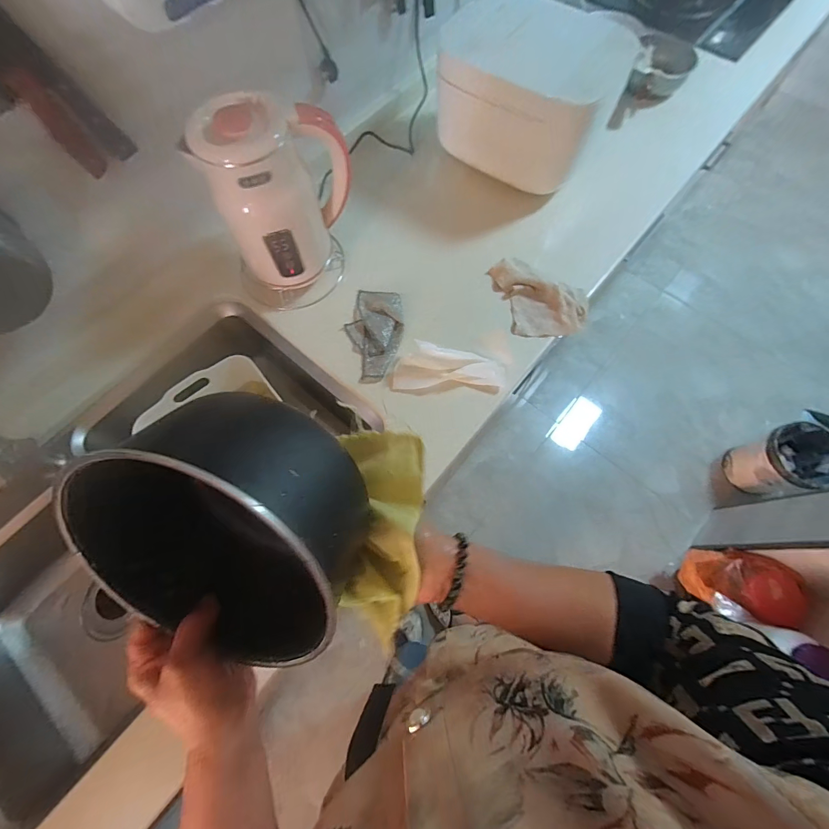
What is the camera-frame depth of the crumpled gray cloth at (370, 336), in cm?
67.8
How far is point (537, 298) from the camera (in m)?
0.681
